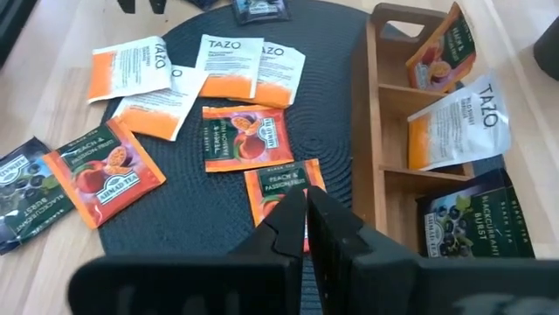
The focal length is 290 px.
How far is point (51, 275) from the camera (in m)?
0.202
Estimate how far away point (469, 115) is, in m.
0.215
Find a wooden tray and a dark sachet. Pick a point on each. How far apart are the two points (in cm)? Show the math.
Wooden tray: at (377, 126), depth: about 22.5 cm
Dark sachet: at (474, 224), depth: about 18.4 cm
Offset across the image: about 8.5 cm
Depth offset = 22.5 - 18.4 = 4.1 cm
Distance = sqrt(offset across the image^2 + depth offset^2) = sqrt(8.5^2 + 4.1^2) = 9.4 cm
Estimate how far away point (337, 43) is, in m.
0.327
